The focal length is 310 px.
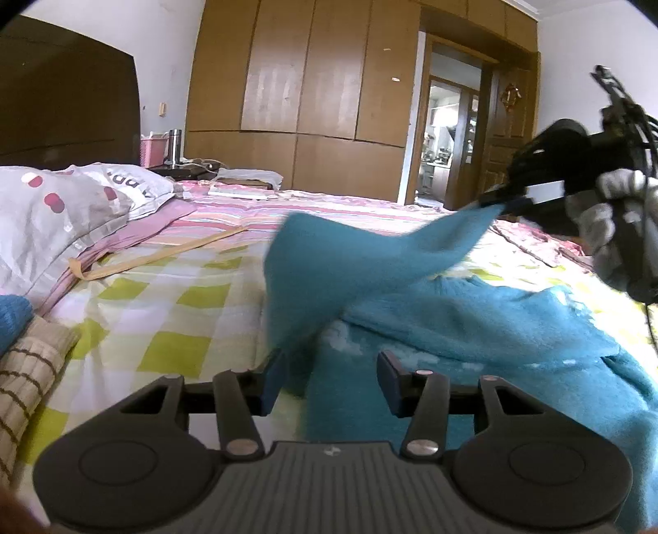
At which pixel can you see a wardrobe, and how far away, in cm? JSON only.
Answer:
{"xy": [304, 82], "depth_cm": 182.2}

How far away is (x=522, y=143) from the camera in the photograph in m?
2.063

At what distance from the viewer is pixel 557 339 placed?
27.0 cm

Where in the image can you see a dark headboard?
(62, 107)

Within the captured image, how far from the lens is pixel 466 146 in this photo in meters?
3.512

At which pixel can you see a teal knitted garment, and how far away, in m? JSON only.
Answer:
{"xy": [452, 321], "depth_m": 0.292}

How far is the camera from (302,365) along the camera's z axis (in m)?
0.214

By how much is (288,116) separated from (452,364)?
2139 mm

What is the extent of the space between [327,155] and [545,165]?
208.1 centimetres

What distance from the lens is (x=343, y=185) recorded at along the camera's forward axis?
2.191 m

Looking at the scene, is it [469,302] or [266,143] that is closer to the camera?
[469,302]

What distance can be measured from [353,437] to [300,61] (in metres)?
2.322

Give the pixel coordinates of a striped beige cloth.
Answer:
[29,378]

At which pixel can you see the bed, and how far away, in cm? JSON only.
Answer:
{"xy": [173, 312], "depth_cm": 28.0}

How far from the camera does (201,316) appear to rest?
28.3 cm

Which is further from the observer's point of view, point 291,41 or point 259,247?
point 291,41

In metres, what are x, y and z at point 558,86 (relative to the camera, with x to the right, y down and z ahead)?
(1.848, -1.636, 1.574)

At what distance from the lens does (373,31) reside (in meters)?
1.677

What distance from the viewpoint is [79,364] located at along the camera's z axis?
18.5cm

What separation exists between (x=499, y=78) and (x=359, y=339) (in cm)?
335.5

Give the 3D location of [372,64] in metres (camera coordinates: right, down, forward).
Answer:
(0.291, -1.620, 1.805)
